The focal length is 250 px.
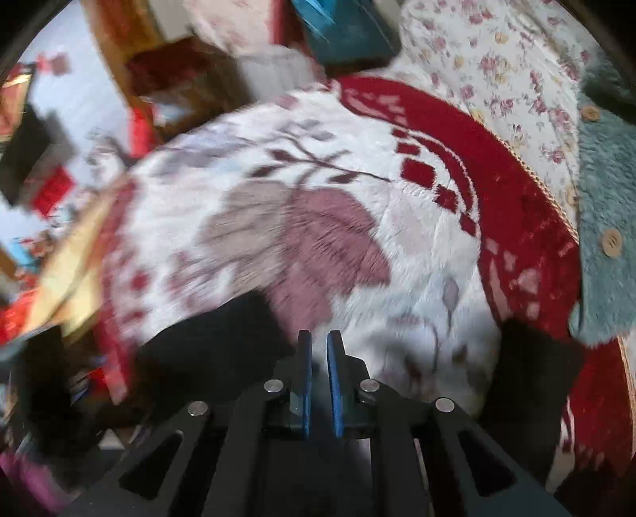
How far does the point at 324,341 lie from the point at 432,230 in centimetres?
12.0

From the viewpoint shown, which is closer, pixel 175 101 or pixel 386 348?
pixel 386 348

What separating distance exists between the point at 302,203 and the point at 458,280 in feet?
0.465

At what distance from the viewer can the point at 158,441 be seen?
0.047 meters

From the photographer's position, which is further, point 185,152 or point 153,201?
point 185,152

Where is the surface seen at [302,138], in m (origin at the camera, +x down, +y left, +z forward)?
(-0.137, 0.013, 0.220)

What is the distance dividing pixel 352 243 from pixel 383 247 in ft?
0.078

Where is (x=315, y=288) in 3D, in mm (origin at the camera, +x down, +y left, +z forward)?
(10, 0, 171)

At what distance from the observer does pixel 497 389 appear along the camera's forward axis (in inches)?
5.67

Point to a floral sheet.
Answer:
[497,60]

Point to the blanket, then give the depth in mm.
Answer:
[357, 222], 175 mm

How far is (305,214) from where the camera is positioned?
0.177 m

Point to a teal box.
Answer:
(350, 36)

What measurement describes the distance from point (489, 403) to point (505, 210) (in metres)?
0.176

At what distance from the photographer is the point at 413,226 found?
0.175 meters

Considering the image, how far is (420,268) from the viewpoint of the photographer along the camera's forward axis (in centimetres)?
17.5

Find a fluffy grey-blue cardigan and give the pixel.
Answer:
(607, 239)

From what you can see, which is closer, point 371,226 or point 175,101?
point 371,226

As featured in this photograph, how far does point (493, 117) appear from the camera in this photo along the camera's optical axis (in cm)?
19.3

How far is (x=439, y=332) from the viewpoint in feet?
0.583

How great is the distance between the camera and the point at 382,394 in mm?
72
